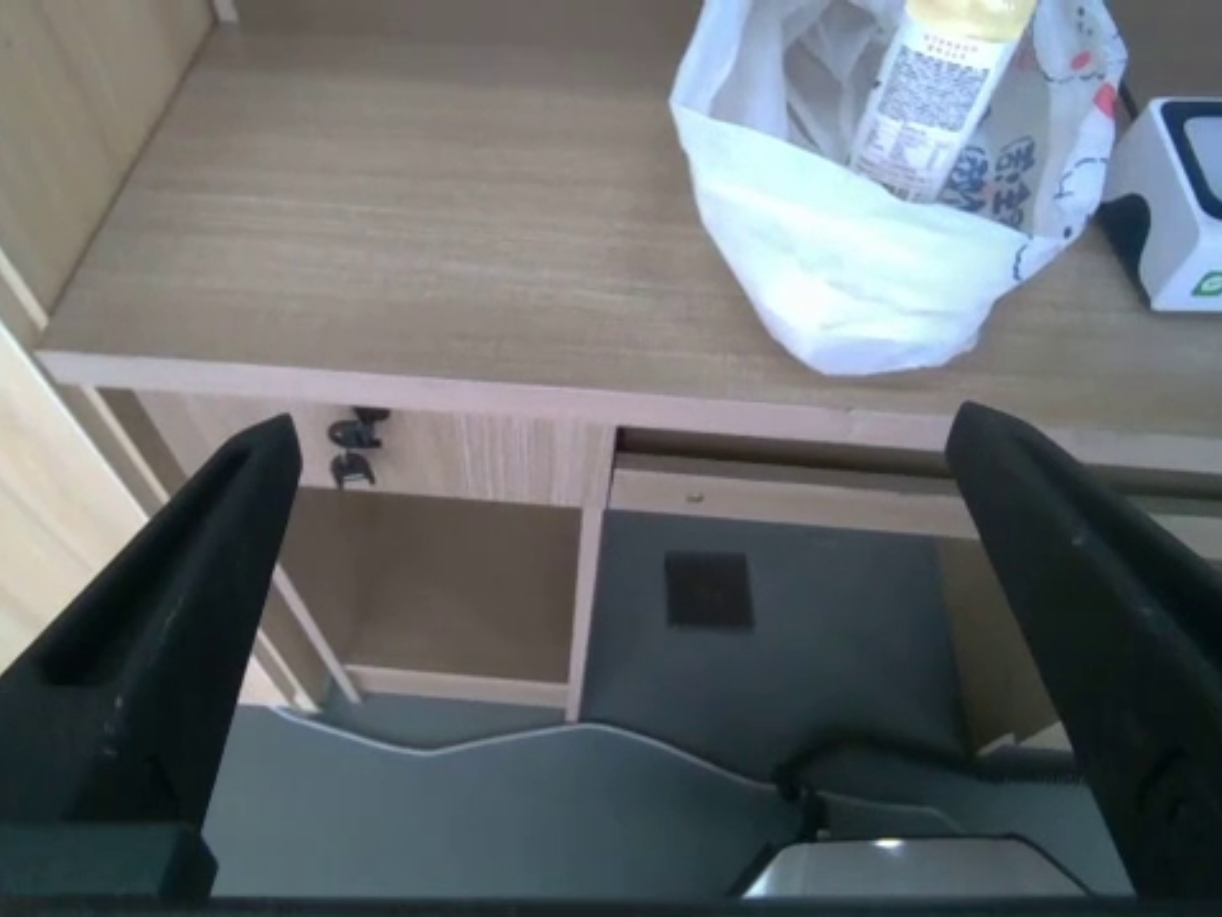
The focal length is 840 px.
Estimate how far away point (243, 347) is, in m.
0.448
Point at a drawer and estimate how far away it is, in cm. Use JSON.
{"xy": [477, 457], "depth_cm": 51.8}
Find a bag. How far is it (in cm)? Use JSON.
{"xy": [874, 276], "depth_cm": 41.5}
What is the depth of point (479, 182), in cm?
52.7
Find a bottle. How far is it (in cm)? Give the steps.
Pixel: (976, 52)
Endpoints: (885, 58), (986, 107)
Size in pixels = √((986 − 885)² + (107 − 58)²) = 112 px
True size ≈ 5.9 cm
Distance from the camera = focal length × true size / size in pixels = 840 × 5.9 / 112 = 44.2 cm
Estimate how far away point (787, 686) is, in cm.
110.1
